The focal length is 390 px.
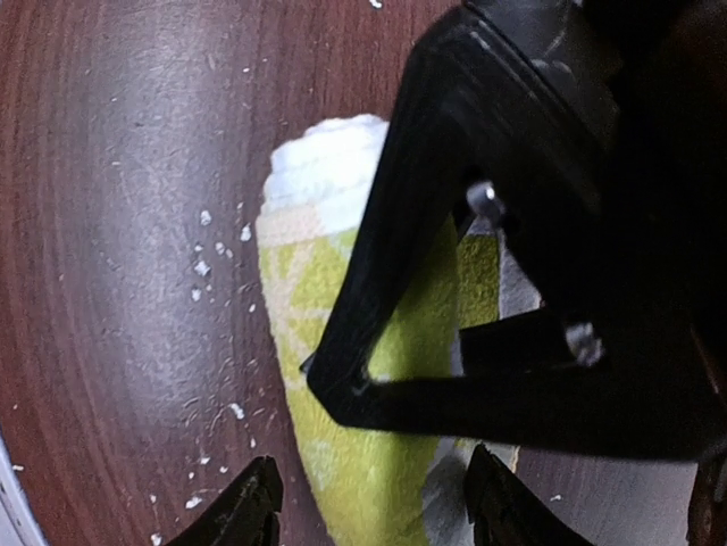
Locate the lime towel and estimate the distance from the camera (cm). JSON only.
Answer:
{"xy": [297, 297], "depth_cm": 7.8}

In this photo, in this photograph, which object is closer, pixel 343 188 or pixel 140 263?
pixel 343 188

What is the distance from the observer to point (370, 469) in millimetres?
80

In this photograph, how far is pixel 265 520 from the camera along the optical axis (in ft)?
0.242

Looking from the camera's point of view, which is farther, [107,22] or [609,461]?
[609,461]

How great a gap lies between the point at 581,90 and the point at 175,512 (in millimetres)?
168

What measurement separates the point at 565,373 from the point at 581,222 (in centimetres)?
2.2

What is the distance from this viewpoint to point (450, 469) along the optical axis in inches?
3.46

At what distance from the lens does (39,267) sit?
97 mm

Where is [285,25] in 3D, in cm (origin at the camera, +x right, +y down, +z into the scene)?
(-2.6, -7.7, 10.3)

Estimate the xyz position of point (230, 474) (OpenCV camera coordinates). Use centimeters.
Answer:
(-4.9, 7.2, 11.7)

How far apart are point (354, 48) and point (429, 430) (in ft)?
0.357

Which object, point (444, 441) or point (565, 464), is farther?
point (565, 464)

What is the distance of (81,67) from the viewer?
9.2 centimetres

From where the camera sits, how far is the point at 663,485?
0.167 m

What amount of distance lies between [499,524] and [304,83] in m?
0.126

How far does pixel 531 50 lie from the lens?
3.0 centimetres

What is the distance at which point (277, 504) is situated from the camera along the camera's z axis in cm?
8.4
